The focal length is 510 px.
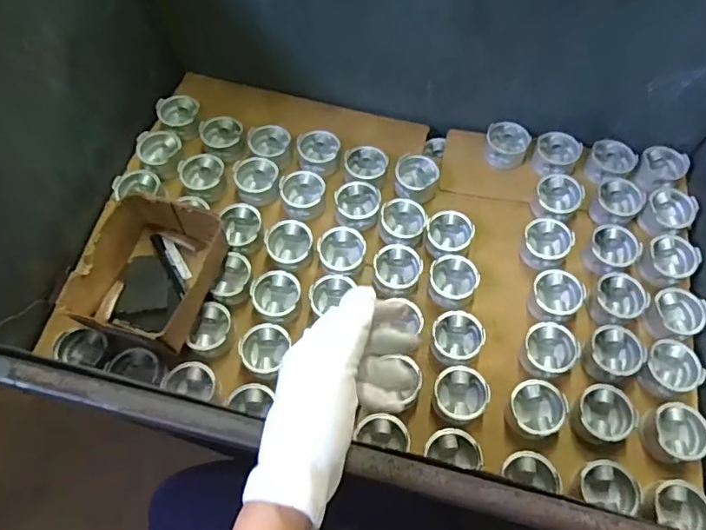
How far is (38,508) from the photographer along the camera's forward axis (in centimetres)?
100.1

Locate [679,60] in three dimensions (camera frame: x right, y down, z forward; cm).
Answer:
(50.1, -31.4, 76.6)

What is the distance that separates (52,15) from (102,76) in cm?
17.2

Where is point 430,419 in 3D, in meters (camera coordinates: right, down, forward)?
(0.117, 0.231, 0.759)

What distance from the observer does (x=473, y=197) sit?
946mm

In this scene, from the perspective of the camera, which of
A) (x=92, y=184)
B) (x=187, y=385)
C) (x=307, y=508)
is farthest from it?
(x=92, y=184)

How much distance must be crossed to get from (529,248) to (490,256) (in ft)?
0.280

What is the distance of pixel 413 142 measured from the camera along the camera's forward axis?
0.985 m

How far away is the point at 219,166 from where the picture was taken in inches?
36.71

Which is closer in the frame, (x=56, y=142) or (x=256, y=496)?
(x=256, y=496)

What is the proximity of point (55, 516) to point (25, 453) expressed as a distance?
14.0 cm

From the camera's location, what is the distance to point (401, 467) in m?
0.362

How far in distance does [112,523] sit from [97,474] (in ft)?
0.326

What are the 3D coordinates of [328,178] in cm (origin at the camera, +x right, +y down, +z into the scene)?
(-4.4, -15.9, 93.2)

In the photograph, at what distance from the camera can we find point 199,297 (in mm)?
783

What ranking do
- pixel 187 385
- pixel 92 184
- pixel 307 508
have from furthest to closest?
pixel 92 184 > pixel 187 385 > pixel 307 508

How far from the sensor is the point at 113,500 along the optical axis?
1.037m

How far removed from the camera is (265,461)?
309 millimetres

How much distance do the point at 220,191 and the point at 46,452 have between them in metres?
0.648

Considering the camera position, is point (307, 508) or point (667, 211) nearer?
point (307, 508)

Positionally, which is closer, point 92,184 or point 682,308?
point 682,308

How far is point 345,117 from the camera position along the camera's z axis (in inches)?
40.86

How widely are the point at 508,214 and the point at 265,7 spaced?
0.572 m
